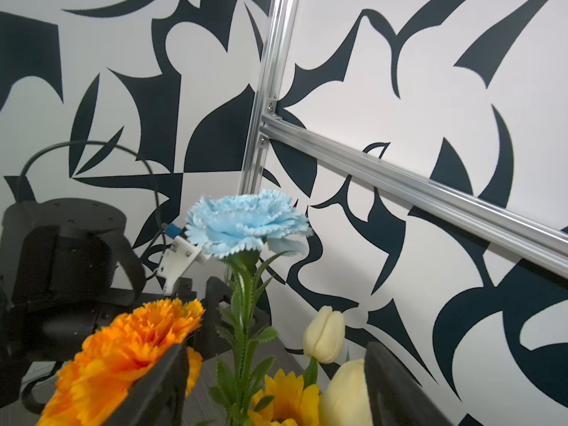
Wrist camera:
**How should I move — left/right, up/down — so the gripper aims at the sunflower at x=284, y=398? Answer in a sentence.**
Aiming the tool tip at the sunflower at x=284, y=398 without moving forward requires 0.4 cm left and 13.0 cm down.

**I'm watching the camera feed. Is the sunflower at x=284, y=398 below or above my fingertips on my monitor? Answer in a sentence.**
In the image, the sunflower at x=284, y=398 is below the fingertips.

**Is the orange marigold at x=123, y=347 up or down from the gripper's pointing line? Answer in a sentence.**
For pointing at the orange marigold at x=123, y=347, the required vertical shift in the gripper's frame is down.

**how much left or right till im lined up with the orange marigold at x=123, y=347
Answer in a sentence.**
Laterally, the orange marigold at x=123, y=347 lies away from the gripper tips by 8.1 cm left.

